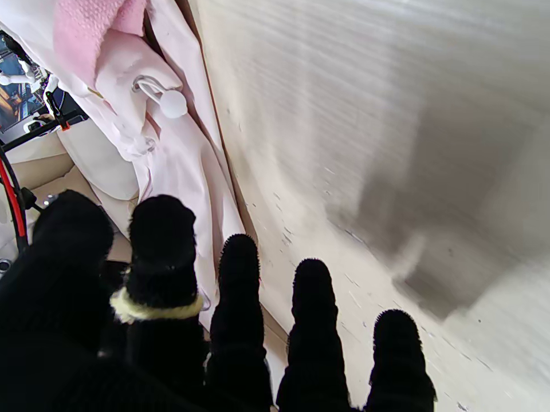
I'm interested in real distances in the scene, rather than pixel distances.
Between point (451, 21) and point (399, 118), the distance is 1.2 inches.
The distance between the lens and point (480, 341) is 5.2 inches.
Measured from the camera, point (525, 159) is 3.0 inches away.
Along the camera's viewing axis, point (405, 224) is 5.0 inches out.
The distance separating point (393, 108) and point (480, 341) is roughly 4.1 inches.
Of point (451, 21) and point (393, 108), the more distant from the viewpoint is point (393, 108).
The distance between the lens and point (389, 197) is 4.9 inches.
Point (399, 118) sits 3.9 inches from the camera.
